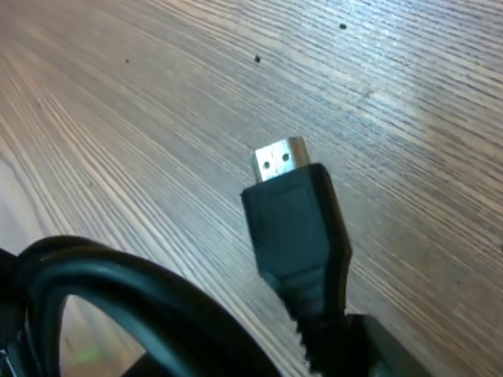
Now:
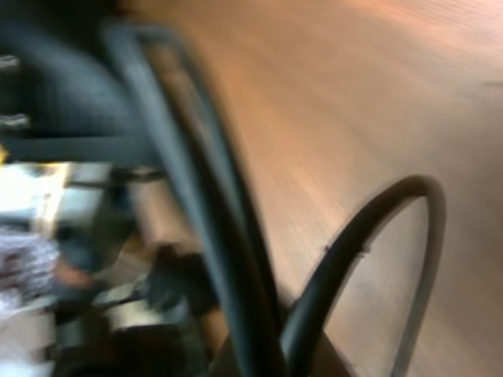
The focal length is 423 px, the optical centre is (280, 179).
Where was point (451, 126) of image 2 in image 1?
[224, 107]
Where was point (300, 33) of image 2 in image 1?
[81, 21]
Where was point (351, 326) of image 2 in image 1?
hidden
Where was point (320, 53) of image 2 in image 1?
[102, 43]
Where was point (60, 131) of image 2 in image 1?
moved
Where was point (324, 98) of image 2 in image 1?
[111, 91]
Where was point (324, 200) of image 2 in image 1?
[126, 202]
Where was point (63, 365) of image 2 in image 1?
out of view
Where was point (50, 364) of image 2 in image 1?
out of view
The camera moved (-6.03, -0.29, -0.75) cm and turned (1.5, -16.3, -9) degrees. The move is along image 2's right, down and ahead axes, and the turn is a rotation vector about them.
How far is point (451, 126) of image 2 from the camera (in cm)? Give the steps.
Match in image 1: (224, 107)
Lens distortion: small
With the camera's turn undone = (224, 107) rotated by (-1.5, 16.3, 9) degrees = (356, 120)
Shift in x = 356 - 451 = -95 px
Pixels from centre = 356 - 280 = 76 px
Depth = (focal length * move right - pixels from centre * move ahead) / shift = (423 * (-6.03) - 76 * (-0.75)) / (-95) = (-2550.69 - (-57)) / (-95) = -2493.69 / (-95) = 26.2 cm
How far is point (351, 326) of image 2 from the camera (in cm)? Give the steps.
Match in image 1: hidden, so can't triangulate
Depth by eye: about 30.3 cm
